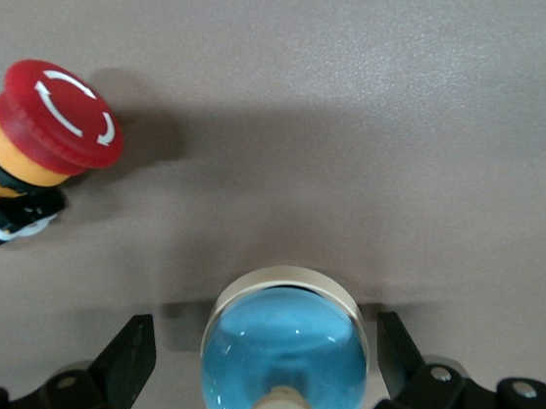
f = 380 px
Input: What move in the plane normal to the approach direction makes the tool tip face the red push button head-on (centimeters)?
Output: 5.8 left / 8.4 up
